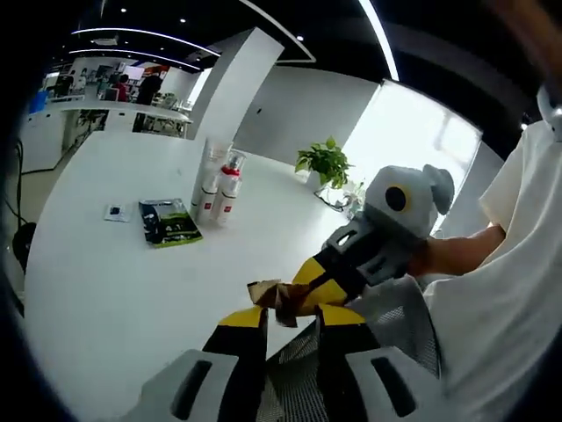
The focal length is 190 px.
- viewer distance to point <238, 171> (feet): 1.3
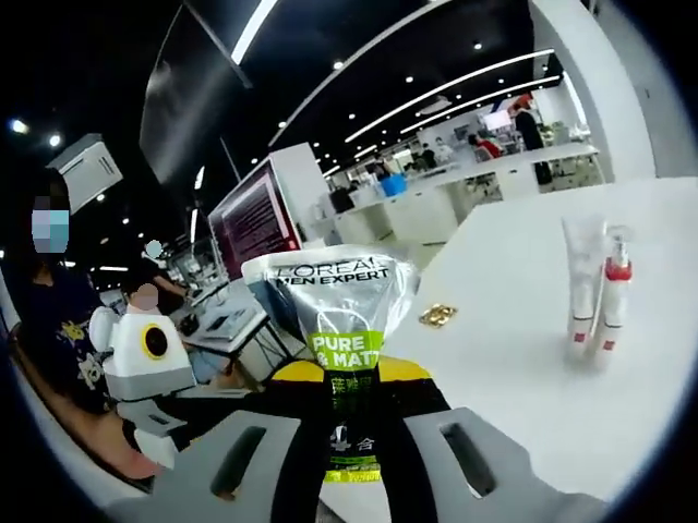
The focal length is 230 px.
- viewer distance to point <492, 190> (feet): 10.2
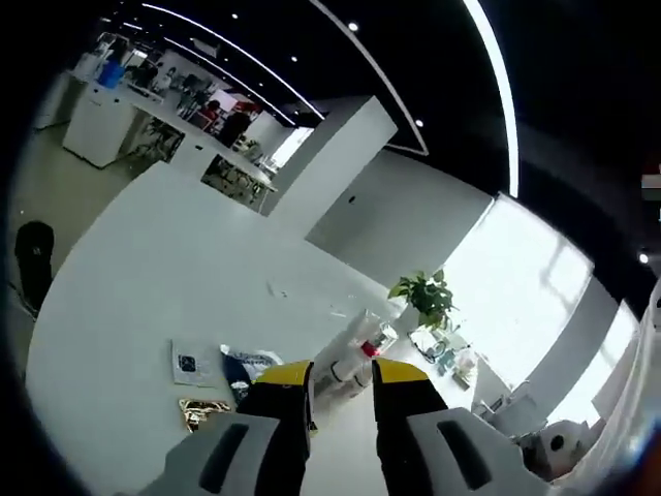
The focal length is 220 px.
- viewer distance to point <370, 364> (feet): 1.0
